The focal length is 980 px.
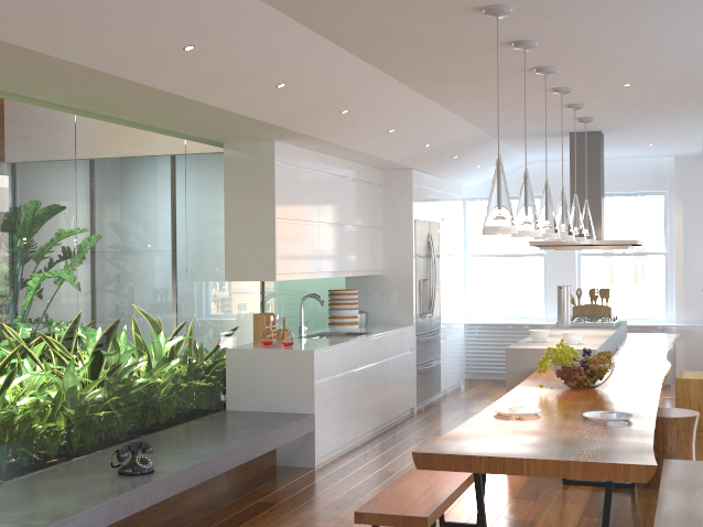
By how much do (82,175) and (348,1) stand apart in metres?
2.01

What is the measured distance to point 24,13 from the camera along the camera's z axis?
11.6 ft

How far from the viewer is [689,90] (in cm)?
642

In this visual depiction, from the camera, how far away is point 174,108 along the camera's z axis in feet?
17.6

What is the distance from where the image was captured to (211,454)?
537cm

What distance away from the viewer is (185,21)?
408 cm

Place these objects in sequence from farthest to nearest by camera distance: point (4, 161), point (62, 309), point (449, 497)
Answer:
1. point (62, 309)
2. point (4, 161)
3. point (449, 497)

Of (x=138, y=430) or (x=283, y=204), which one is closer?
(x=138, y=430)

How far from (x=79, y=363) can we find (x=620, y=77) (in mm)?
3591

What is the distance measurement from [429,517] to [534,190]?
775 centimetres

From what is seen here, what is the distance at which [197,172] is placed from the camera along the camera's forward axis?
260 inches

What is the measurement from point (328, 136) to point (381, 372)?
7.51ft

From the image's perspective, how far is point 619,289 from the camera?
11.1 m

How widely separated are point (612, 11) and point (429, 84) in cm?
192

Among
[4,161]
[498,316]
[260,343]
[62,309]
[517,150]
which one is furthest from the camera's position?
[498,316]

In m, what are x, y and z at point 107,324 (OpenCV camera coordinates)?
(-1.39, 0.35, 5.59)

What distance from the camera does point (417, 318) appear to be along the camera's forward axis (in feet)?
30.1

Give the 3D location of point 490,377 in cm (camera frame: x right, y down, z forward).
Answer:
(164, 134, 1147)

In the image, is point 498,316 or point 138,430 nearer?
point 138,430

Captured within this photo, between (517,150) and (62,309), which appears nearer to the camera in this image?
(62,309)

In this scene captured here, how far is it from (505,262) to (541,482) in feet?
18.1

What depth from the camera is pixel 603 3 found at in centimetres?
420

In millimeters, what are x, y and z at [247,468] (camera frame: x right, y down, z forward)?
(-678, 1333, 6389)
